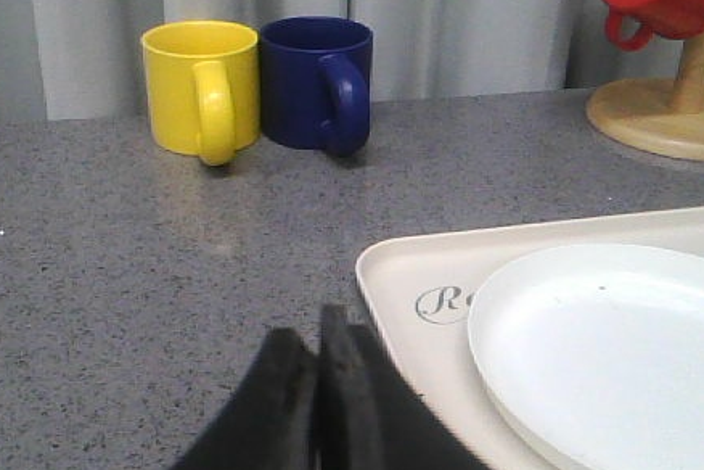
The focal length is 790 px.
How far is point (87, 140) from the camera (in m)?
0.625
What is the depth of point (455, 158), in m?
0.601
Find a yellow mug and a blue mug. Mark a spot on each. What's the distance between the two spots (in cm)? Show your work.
Yellow mug: at (196, 61), depth ≈ 56.2 cm
Blue mug: at (315, 58), depth ≈ 57.1 cm
Offset in the image plane ≈ 8.5 cm
Depth offset = 57.1 - 56.2 = 0.9 cm
Distance = √(offset in the image plane² + depth offset²) = √(8.5² + 0.9²) = 8.5 cm
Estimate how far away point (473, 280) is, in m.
0.457
